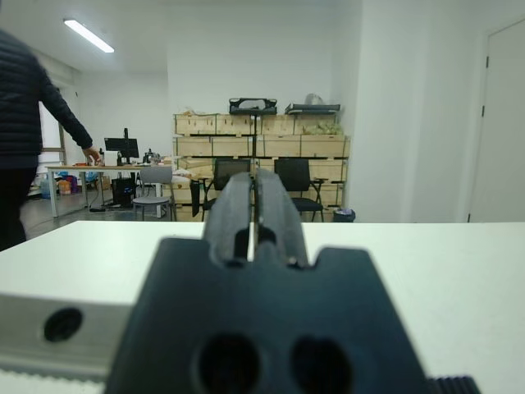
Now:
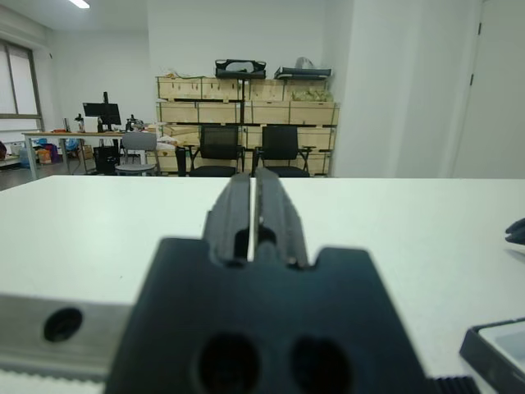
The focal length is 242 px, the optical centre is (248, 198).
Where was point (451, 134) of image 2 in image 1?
[466, 165]
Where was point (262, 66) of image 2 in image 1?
[274, 103]
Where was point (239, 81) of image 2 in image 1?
[252, 117]
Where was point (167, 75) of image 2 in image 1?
[184, 113]
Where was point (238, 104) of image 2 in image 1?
[250, 138]
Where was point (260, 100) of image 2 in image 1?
[271, 134]
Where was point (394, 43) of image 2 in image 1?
[402, 80]
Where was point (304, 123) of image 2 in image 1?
[315, 155]
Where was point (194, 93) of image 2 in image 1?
[209, 129]
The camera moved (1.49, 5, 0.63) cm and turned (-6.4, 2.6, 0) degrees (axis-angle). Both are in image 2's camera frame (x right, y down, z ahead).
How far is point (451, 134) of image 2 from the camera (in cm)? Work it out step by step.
Same point in image 1: (466, 165)
Lens distortion: small
With the camera's turn undone = (466, 165) rotated by (6.4, -2.6, 0) degrees = (451, 139)
Disparity in y = 139 - 134 = 5 px, too small to triangulate
Depth by eye ≈ 239.2 cm
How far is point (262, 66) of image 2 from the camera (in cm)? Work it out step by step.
Same point in image 1: (274, 103)
Lens distortion: small
With the camera's turn undone = (274, 103) rotated by (6.4, -2.6, 0) degrees = (264, 71)
Disparity in y = 71 - 66 = 5 px, too small to triangulate
Depth by eye ≈ 275.8 cm
